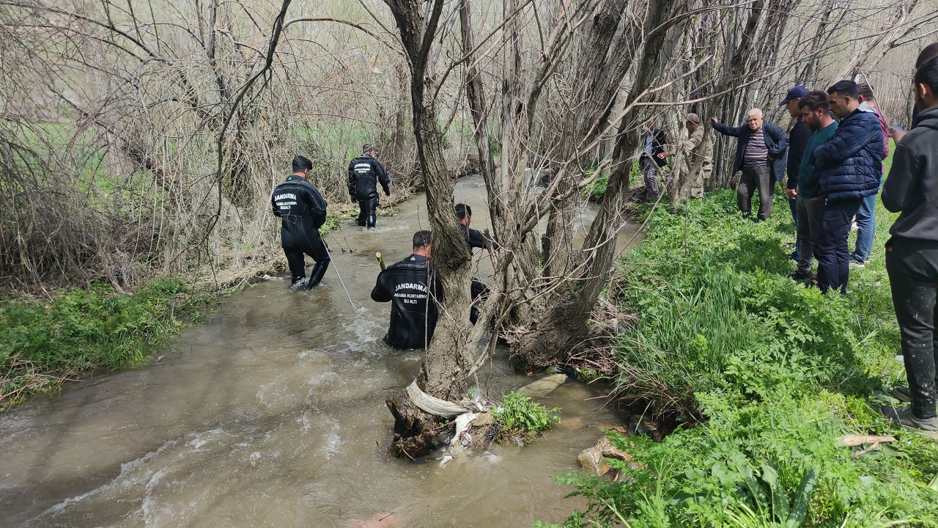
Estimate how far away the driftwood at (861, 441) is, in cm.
311.9
